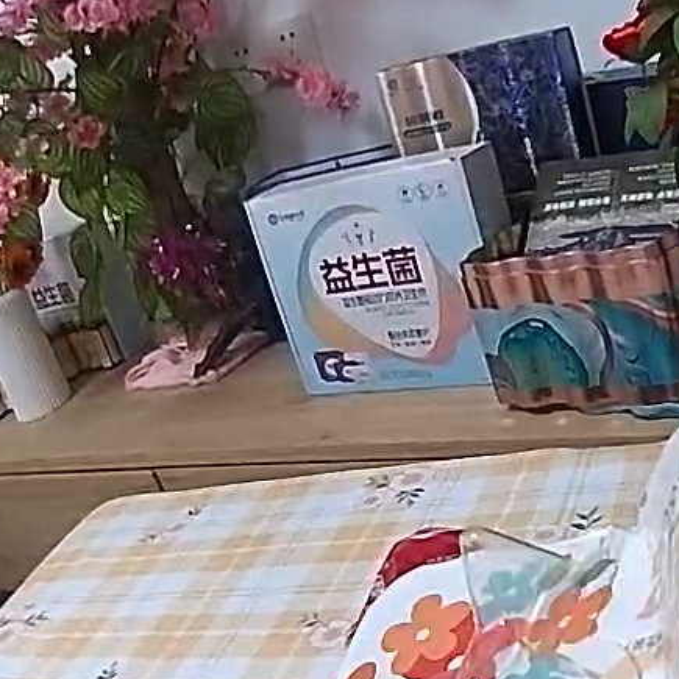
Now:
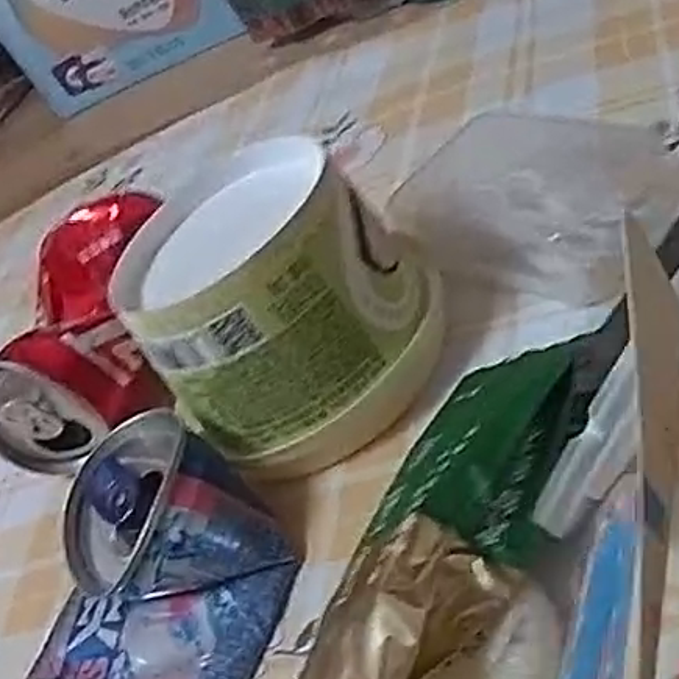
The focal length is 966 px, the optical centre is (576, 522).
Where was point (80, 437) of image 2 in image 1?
hidden
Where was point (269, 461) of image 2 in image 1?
out of view
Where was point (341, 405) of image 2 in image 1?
out of view
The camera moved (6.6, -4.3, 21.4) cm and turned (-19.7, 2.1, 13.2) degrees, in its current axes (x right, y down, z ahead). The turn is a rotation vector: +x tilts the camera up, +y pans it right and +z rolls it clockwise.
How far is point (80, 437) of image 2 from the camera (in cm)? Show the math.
Match in image 1: hidden, so can't triangulate
Estimated depth ≈ 29.7 cm
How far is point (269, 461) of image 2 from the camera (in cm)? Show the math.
Match in image 1: out of view, so can't triangulate
Estimated depth ≈ 25.1 cm
